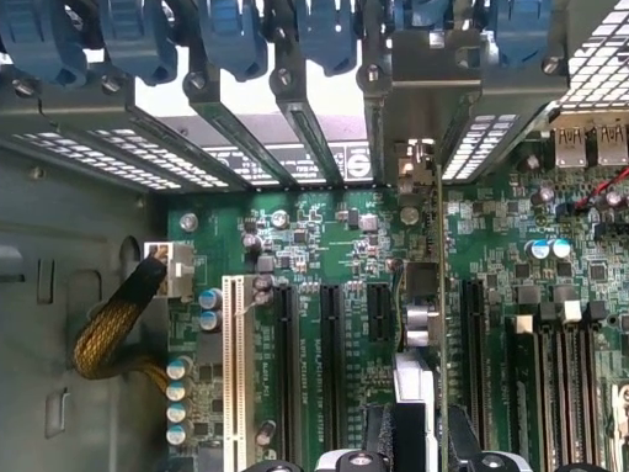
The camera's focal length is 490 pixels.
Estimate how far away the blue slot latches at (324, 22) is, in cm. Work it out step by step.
Actual size ≈ 1.1 cm
Endpoints: (298, 25), (350, 20)
Size in pixels = √((350 − 298)² + (25 − 20)²) = 52 px
Depth = focal length × actual size ÷ size in pixels = 490 × 1.1 ÷ 52 = 10.4 cm
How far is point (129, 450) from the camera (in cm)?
19.5
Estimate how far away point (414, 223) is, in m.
0.22
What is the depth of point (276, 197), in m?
0.22
